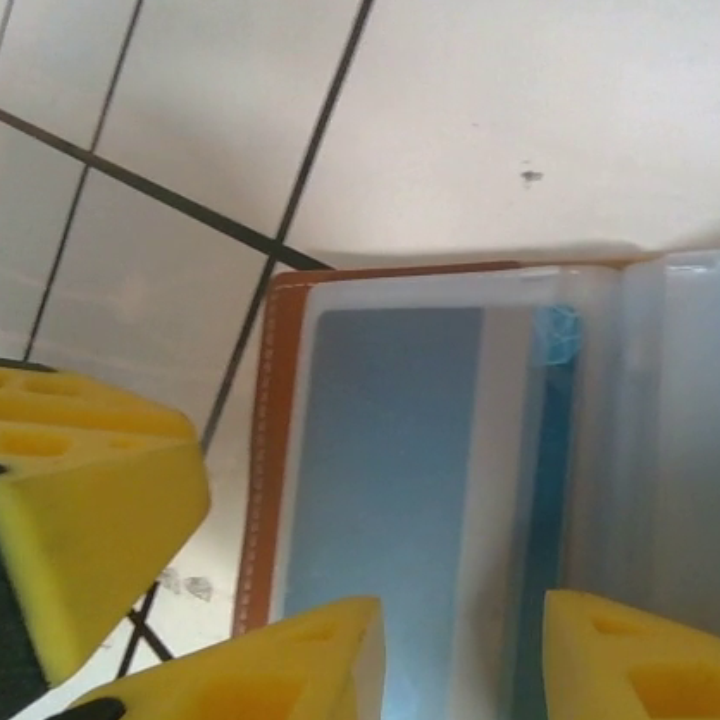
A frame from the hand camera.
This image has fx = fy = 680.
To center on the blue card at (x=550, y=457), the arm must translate right.
